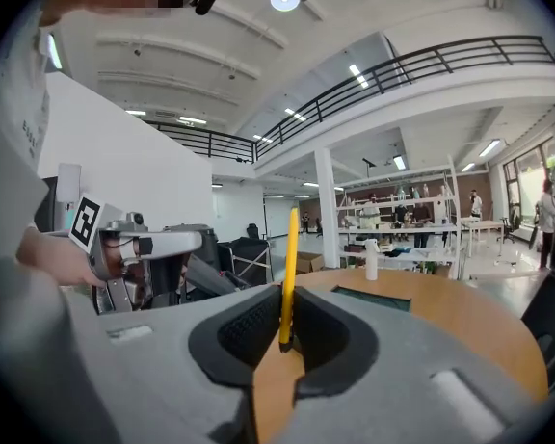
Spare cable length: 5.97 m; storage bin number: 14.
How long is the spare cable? The spare cable is 5.97 m long.
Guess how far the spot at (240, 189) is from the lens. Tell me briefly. About 5.27 metres.
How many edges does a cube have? A cube has 12 edges.
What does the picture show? A black-fingered gripper holds a thin upright object near a round wooden table in a large, white-walled room with shelves and a railed upper level.
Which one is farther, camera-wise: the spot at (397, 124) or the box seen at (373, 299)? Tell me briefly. The spot at (397, 124) is further.
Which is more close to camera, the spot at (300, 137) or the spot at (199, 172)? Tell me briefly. Should be the spot at (199, 172).
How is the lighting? Bright, with ceiling lights and daylight from windows.
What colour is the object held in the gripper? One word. Yellow
